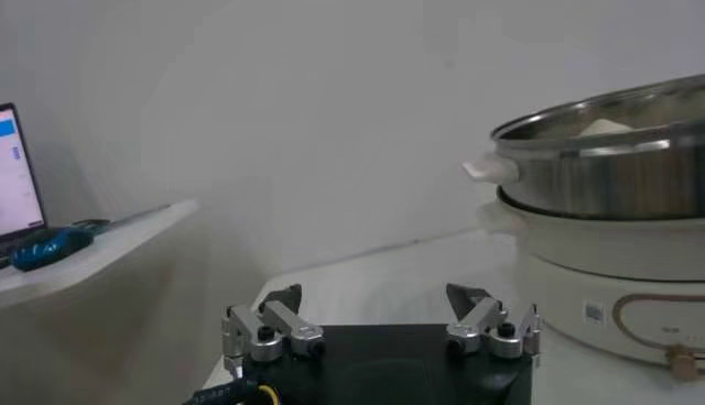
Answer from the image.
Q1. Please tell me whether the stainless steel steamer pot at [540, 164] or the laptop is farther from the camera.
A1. laptop

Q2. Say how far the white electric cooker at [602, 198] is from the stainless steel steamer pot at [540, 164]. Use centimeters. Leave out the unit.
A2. 5.8

